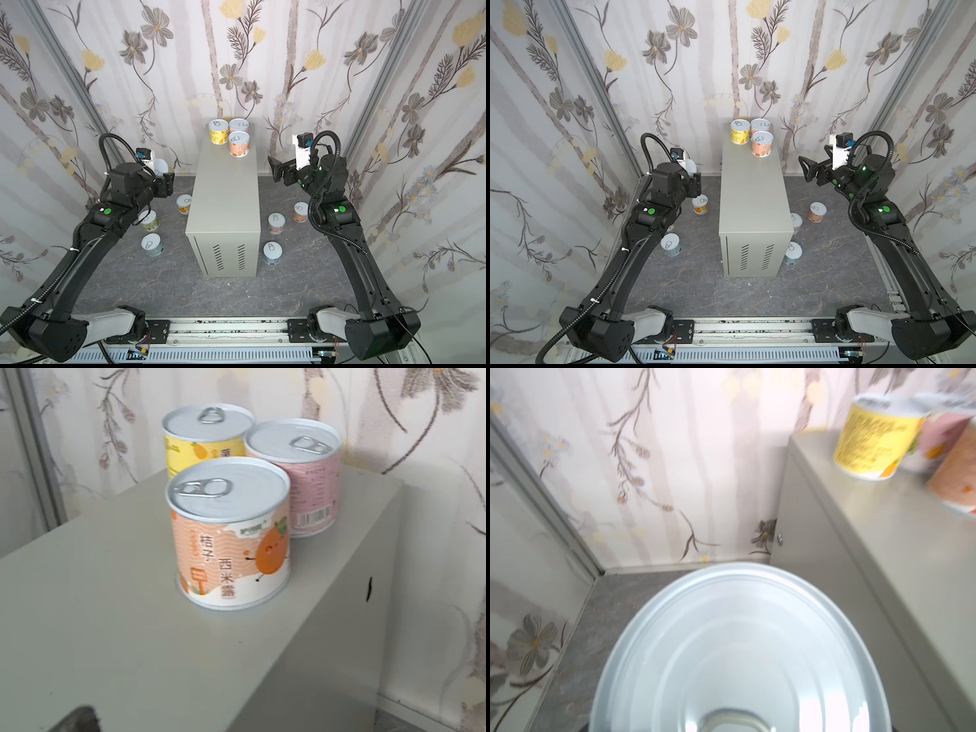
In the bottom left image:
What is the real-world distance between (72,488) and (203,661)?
29.09 inches

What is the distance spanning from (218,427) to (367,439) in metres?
0.221

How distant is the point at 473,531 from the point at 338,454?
0.838 feet

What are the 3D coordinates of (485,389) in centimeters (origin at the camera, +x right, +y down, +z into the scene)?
(24.4, -15.0, 39.8)

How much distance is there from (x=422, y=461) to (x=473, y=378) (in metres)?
0.104

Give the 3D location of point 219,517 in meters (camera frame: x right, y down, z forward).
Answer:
(-0.011, -0.018, 0.254)

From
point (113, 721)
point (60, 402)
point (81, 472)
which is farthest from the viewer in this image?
point (81, 472)

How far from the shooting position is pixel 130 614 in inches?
11.50

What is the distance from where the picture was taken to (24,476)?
90.4 centimetres

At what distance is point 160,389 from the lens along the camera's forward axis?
0.660 meters

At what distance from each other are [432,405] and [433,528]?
0.465 feet

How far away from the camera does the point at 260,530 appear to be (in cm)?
25.9

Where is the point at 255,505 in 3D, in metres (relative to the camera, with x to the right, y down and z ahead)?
(0.010, -0.025, 0.262)

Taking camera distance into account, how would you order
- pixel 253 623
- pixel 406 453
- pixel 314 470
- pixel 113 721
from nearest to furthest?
1. pixel 113 721
2. pixel 253 623
3. pixel 314 470
4. pixel 406 453

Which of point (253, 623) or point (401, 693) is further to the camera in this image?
point (401, 693)

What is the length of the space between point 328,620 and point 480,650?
34.2 cm

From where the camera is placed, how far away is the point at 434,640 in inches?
22.66

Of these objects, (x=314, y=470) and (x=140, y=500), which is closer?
(x=314, y=470)

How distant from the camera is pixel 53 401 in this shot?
81.4 cm

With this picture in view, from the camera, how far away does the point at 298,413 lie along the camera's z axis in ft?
1.785

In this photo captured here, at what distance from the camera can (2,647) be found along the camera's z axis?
281 mm

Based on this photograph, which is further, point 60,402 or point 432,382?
point 60,402

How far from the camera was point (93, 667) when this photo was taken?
264mm
